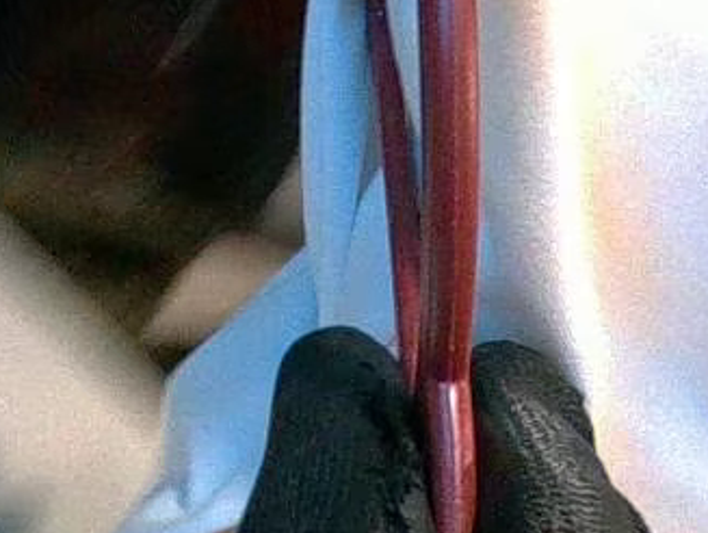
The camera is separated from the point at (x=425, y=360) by 0.07 m.
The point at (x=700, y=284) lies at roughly 0.09 m from the camera.
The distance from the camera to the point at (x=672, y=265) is 0.09 m.
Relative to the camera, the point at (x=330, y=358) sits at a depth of 0.08 m.
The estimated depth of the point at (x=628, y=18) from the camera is 0.10 m.
